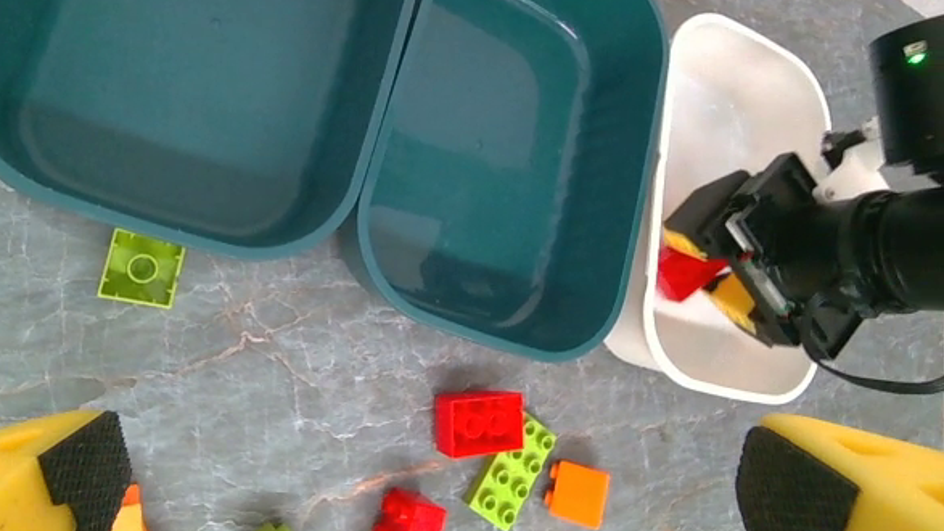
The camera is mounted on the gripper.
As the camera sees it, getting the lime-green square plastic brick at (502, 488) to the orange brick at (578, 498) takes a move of 46 mm to the right, 10 mm down and 8 mm forward.
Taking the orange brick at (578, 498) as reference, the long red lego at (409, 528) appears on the left side in the photo.
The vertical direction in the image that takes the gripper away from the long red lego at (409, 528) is up.
